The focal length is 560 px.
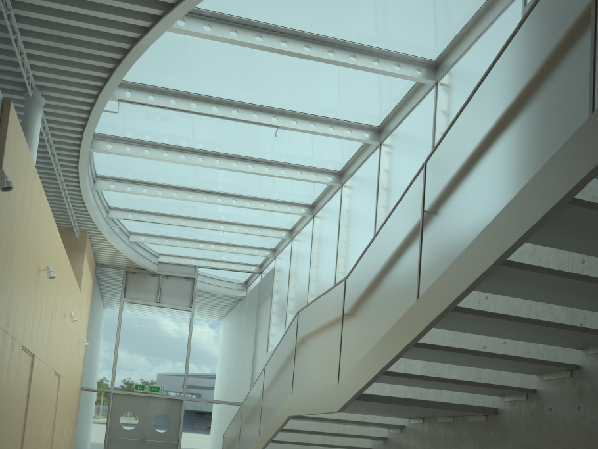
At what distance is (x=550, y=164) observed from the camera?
9.18 feet

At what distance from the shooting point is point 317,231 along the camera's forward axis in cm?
1221

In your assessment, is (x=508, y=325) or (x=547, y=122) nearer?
(x=547, y=122)

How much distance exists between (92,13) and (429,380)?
5.05 metres

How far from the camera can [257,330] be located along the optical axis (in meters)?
16.4

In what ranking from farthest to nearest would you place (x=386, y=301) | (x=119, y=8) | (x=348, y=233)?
(x=348, y=233), (x=119, y=8), (x=386, y=301)

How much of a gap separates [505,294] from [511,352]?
1718mm

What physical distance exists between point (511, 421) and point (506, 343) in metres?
0.75

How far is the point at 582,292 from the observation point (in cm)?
346

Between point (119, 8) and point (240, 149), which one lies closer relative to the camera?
point (119, 8)

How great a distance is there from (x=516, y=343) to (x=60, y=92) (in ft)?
21.1

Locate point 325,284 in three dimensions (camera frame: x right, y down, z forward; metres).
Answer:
(0.52, 1.15, 10.99)

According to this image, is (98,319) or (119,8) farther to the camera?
(98,319)

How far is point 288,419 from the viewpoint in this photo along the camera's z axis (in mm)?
6219

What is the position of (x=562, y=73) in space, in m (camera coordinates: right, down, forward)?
(1.24, -0.67, 2.93)

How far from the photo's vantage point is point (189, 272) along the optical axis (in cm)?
1672

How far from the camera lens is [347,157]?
1060 cm

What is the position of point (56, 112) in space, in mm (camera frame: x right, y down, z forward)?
(-3300, -1455, 8365)

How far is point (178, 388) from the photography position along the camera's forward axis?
15426 millimetres

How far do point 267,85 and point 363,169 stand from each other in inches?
95.1

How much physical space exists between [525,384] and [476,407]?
1.63 ft

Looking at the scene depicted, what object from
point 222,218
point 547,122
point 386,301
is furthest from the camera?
point 222,218

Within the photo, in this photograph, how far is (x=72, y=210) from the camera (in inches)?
471
